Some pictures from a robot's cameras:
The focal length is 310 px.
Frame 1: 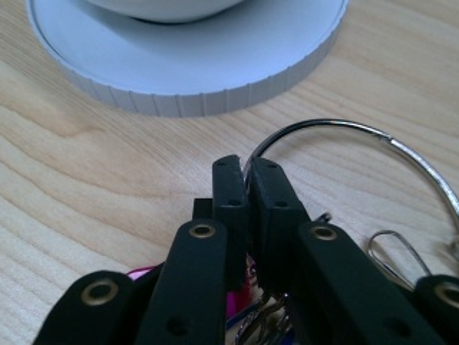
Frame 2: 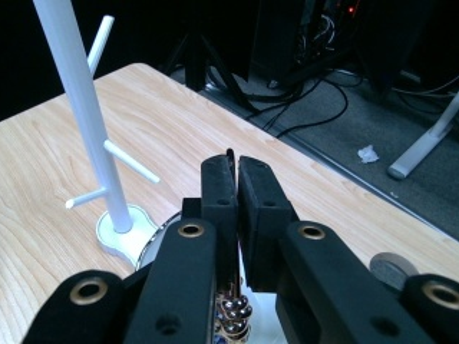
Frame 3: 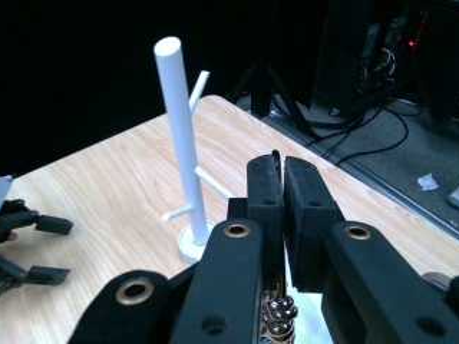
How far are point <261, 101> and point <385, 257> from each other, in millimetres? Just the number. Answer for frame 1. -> 82
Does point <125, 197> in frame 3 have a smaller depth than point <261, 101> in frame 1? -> no
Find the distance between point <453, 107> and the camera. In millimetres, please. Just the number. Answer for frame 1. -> 145
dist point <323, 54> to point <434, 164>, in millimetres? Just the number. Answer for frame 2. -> 778
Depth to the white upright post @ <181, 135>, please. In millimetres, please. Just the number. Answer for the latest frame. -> 285
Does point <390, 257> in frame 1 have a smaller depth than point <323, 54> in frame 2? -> yes
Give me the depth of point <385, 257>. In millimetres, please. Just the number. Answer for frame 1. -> 116
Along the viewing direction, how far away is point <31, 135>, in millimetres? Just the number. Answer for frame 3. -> 1081
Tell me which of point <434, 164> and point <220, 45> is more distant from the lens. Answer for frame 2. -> point <220, 45>
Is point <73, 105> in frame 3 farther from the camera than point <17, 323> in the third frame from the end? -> yes
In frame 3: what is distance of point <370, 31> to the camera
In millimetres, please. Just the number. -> 1426
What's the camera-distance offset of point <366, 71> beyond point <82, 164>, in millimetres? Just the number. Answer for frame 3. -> 1011
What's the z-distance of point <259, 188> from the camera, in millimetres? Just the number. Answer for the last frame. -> 87
